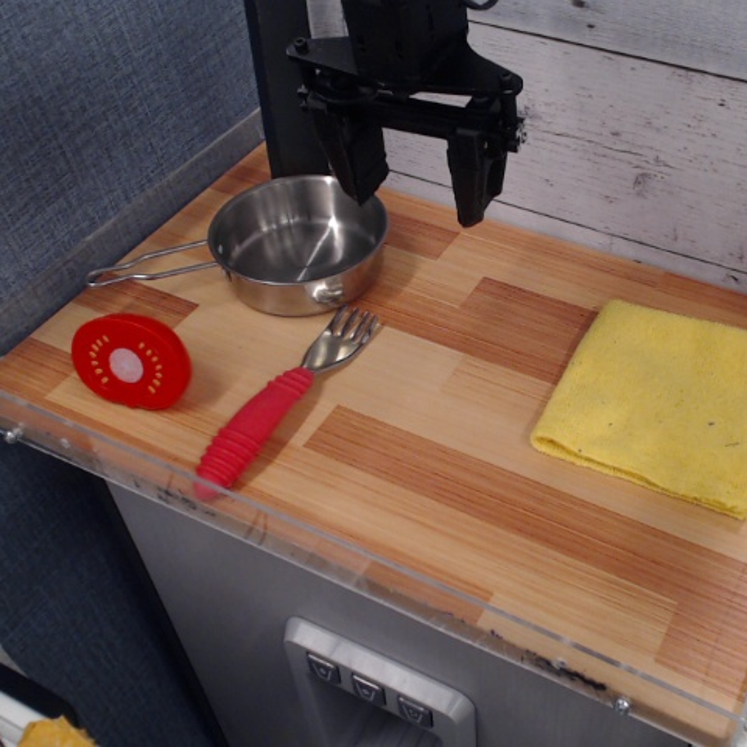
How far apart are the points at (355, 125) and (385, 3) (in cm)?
7.1
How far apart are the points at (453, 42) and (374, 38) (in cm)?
3.9
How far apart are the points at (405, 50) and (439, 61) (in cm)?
2.3
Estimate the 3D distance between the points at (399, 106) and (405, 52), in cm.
3.6
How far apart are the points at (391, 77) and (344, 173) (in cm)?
6.1
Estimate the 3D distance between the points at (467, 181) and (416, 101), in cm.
3.9
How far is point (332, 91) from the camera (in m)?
0.387
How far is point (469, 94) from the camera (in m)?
0.355
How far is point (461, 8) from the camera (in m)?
0.375
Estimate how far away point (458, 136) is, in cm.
36.4
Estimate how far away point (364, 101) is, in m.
0.387
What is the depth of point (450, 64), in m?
0.366
